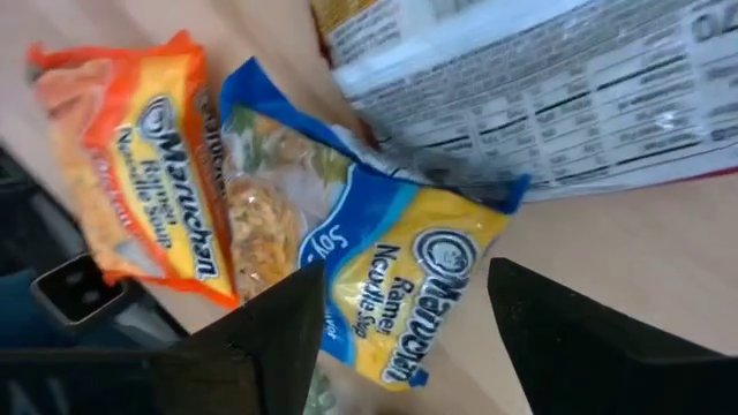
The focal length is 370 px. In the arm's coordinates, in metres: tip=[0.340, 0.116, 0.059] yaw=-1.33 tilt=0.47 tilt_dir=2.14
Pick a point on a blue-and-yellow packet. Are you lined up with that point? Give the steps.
Blue-and-yellow packet: at (392, 287)
Going straight down, the gripper lands at: (418, 254)
Offset right in the picture ≈ -0.007 m
Offset up in the picture ≈ -0.015 m
Picture right, in the arm's axes = (cos(yaw), sin(yaw)) = (cos(-1.33), sin(-1.33)) = (0.238, -0.971)
Picture up, in the arm's axes = (-sin(yaw), cos(yaw)) = (0.971, 0.238)
Move = offset right × picture right + offset up × picture up = -0.007 × (0.238, -0.971) + (-0.015) × (0.971, 0.238) = (-0.016, 0.003) m
Goal = tip + move = (0.340, 0.116) + (-0.016, 0.003) = (0.324, 0.119) m
Length of the move = √((-0.016)² + 0.003²) = 0.016 m
Lined up (within 0.02 m)? 0.016 < 0.02, so yes
